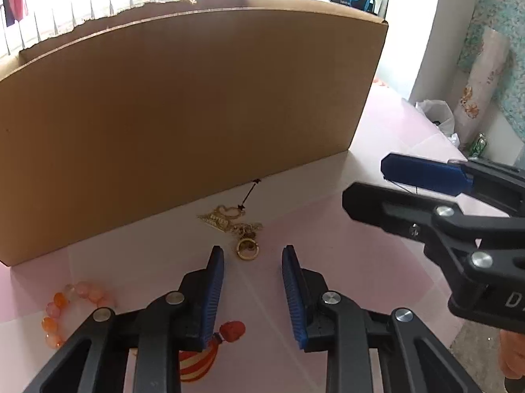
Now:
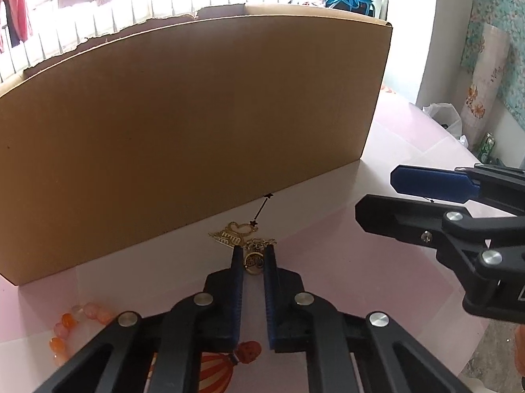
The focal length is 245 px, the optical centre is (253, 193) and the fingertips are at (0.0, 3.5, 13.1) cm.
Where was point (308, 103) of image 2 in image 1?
[303, 94]
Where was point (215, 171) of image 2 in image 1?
[209, 156]
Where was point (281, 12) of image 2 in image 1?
[280, 6]
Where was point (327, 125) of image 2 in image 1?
[319, 116]
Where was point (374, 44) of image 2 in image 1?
[369, 41]
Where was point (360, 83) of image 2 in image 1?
[352, 78]
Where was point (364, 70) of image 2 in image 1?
[357, 66]
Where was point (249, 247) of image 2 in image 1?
[236, 231]
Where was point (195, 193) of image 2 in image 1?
[187, 176]
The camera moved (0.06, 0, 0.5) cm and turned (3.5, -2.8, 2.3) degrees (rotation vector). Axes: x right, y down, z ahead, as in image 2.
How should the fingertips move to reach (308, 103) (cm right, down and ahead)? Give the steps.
Match in image 1: (303, 94)
Lens distortion: small
Corrected for the turn = (303, 94) rotated by (-3.5, 2.8, -2.3) degrees = (311, 108)
Disparity in y = 108 - 103 = 5 px, too small to triangulate
Estimated depth: about 12.3 cm
Right of the camera: about 3.0 cm
Down from the camera: about -4.9 cm
Offset = (right, down, depth) - fingertips = (3.0, -4.9, 12.3) - (0.0, 3.5, 13.1) = (3.0, -8.4, -0.8) cm
Would closing now pinch that exact spot? no
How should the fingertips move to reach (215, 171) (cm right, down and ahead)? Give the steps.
Match in image 1: (209, 156)
Lens distortion: small
Corrected for the turn = (209, 156) rotated by (-3.5, 2.8, -2.3) degrees = (220, 173)
Disparity in x = 220 - 215 = 5 px, too small to triangulate
Estimated depth: about 12.7 cm
Right of the camera = (x - centre x) * depth / focal length = (215 - 253) * 12.7 / 245 = -2.0 cm
Down from the camera = (y - centre y) * depth / focal length = (171 - 193) * 12.7 / 245 = -1.1 cm
Offset = (right, down, depth) - fingertips = (-2.0, -1.1, 12.7) - (0.0, 3.5, 13.1) = (-2.0, -4.6, -0.4) cm
Would closing now pinch that exact spot? no
